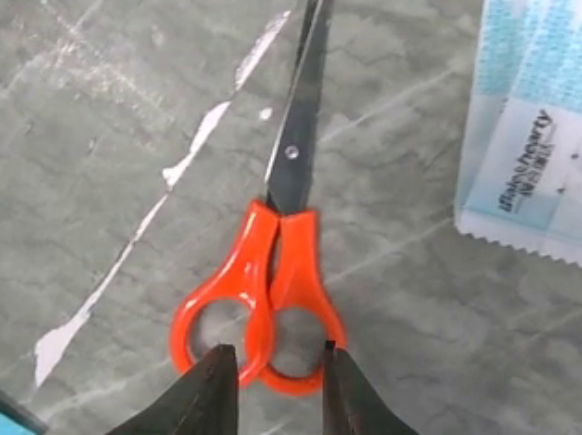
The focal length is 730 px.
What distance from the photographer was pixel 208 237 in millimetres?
166

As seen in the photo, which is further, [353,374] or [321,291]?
[321,291]

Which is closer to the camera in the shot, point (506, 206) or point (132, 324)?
point (506, 206)

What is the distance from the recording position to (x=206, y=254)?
16.8cm

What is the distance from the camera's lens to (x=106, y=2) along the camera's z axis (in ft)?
0.502

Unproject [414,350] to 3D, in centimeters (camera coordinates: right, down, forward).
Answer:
(2.9, 3.2, 17.1)

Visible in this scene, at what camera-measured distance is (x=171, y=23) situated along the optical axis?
153mm

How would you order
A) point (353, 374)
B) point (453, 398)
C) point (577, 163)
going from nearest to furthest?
point (353, 374) → point (577, 163) → point (453, 398)

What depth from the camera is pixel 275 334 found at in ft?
0.563

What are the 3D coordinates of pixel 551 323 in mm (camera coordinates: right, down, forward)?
(60, 25, 166)

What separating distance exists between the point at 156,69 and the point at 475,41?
66 mm

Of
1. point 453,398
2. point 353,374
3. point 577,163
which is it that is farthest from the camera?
point 453,398

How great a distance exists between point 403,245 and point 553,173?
3.5 centimetres

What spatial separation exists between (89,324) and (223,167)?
0.052m

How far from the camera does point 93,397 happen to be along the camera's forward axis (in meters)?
0.181

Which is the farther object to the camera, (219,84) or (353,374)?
(219,84)

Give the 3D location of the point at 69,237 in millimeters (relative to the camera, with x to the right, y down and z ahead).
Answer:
(-51, 5, 169)

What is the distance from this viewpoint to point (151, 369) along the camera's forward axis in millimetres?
177

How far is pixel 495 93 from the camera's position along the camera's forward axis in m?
0.150

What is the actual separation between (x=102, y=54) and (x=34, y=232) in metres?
0.044

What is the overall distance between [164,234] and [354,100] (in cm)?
5.2

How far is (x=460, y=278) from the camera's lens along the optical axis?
6.49 inches
